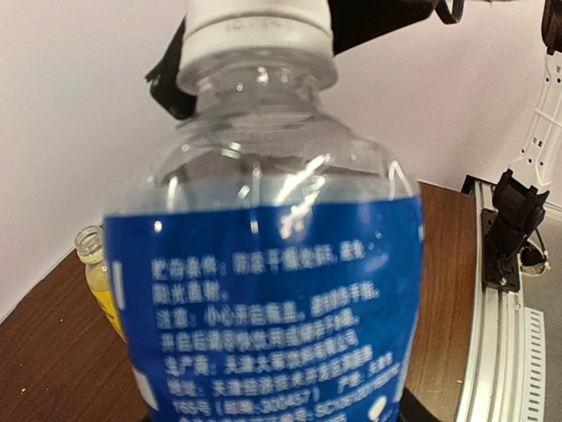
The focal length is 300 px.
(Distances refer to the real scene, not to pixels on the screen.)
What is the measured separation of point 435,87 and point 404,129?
0.121m

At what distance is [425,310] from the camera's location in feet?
1.206

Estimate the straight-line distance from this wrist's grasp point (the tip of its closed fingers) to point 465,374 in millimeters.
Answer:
325

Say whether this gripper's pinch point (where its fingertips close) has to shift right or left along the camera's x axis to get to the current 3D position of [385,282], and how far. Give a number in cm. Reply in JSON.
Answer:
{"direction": "right", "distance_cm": 1.8}

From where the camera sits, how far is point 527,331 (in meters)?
0.310

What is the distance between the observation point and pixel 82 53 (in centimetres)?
41.9

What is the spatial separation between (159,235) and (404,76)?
0.627 metres

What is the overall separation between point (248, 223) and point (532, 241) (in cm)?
60.6

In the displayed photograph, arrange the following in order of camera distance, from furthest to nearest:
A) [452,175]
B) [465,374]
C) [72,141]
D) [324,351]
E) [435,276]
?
[452,175] > [72,141] > [435,276] > [465,374] > [324,351]

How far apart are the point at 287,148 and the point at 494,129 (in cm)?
66.0

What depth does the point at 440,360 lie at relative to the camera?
309 mm

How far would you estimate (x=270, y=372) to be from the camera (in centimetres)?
4.8

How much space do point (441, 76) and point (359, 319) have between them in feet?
2.024

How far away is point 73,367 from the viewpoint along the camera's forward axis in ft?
1.021

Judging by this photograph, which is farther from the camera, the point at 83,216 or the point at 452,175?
the point at 452,175

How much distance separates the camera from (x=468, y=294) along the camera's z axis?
37.7cm

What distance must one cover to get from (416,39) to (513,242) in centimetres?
41.7

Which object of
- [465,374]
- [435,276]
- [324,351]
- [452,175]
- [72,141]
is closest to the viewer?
[324,351]

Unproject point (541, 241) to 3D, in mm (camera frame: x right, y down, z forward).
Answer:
(486, 40, 424)

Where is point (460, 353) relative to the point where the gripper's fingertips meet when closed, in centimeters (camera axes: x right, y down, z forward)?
(22.1, 11.9, 21.7)

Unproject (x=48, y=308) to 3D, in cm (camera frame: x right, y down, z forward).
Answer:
(-42.3, 15.5, 38.7)

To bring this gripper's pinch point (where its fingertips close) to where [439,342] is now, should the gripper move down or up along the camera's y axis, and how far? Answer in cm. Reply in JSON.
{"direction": "down", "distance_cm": 10.6}

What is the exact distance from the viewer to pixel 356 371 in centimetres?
5.3

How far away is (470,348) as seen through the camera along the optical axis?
313 millimetres

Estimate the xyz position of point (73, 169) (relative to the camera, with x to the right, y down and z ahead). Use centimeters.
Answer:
(-43.7, -10.3, 48.5)

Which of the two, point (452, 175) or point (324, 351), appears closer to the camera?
point (324, 351)

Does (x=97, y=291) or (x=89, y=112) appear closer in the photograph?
(x=97, y=291)
